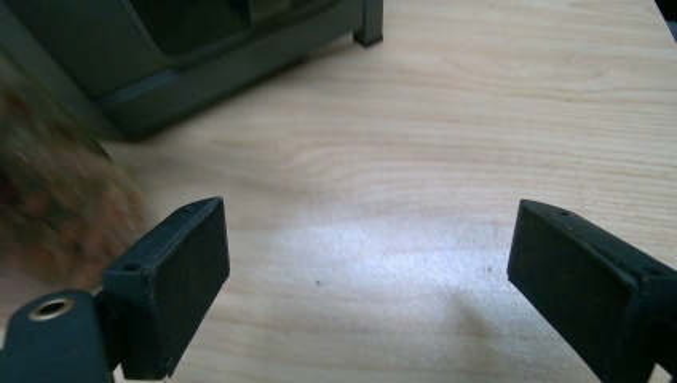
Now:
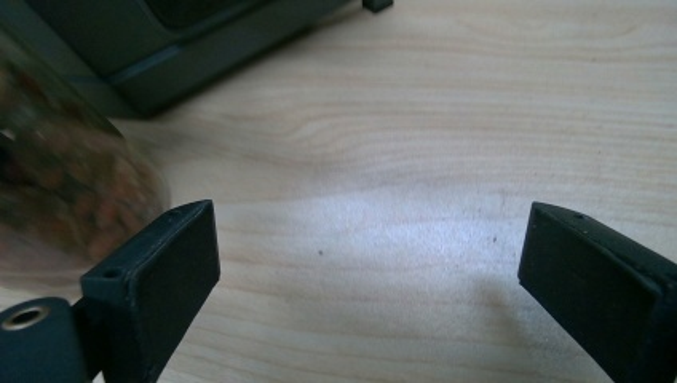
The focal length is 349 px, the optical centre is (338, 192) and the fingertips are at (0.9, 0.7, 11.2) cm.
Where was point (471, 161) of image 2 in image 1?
[464, 193]
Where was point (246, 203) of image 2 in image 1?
[240, 231]
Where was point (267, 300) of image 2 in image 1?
[263, 333]
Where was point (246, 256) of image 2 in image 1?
[241, 286]
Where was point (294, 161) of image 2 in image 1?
[289, 189]
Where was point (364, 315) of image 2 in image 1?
[365, 347]
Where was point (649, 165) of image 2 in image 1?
[625, 198]
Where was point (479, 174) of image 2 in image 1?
[472, 205]
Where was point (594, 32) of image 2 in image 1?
[568, 75]
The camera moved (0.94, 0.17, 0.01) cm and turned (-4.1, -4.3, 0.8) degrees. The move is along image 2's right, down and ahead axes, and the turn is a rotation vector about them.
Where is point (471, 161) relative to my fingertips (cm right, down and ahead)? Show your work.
Same point in image 1: (464, 193)
Lens distortion: small
Without the rotation = (464, 193) rotated by (4.1, 4.3, -0.8) degrees = (495, 166)
Shift in x = 495 - 471 = 24 px
Pixels from centre = 495 - 338 = 157 px
Depth = (focal length · move right - pixels from centre · move ahead) / shift = (349 · 0.94 - 157 · 0.01) / 24 = (328.06 - 1.57) / 24 = 326.49 / 24 = 13.6 cm
Right of the camera = (x - centre x) · depth / focal length = (471 - 338) · 13.6 / 349 = 5.2 cm
Down from the camera = (y - centre y) · depth / focal length = (161 - 192) · 13.6 / 349 = -1.2 cm
Offset = (right, down, depth) - fingertips = (5.2, -1.2, 13.6) - (0.9, 0.7, 11.2) = (4.3, -1.9, 2.4) cm
Between the fingers? no
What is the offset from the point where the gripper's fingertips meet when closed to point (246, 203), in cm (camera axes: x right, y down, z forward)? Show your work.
Same point in image 1: (240, 231)
Lens distortion: small
Without the rotation = (240, 231) rotated by (4.1, 4.3, -0.8) degrees = (269, 207)
Shift in x = 269 - 246 = 23 px
Pixels from centre = 269 - 338 = -69 px
Depth = (focal length · move right - pixels from centre · move ahead) / shift = (349 · 0.94 - (-69) · 0.01) / 23 = (328.06 - (-0.69)) / 23 = 328.75 / 23 = 14.3 cm
Right of the camera = (x - centre x) · depth / focal length = (246 - 338) · 14.3 / 349 = -3.8 cm
Down from the camera = (y - centre y) · depth / focal length = (203 - 192) · 14.3 / 349 = 0.5 cm
Offset = (right, down, depth) - fingertips = (-3.8, 0.5, 14.3) - (0.9, 0.7, 11.2) = (-4.7, -0.2, 3.1) cm
Between the fingers? no
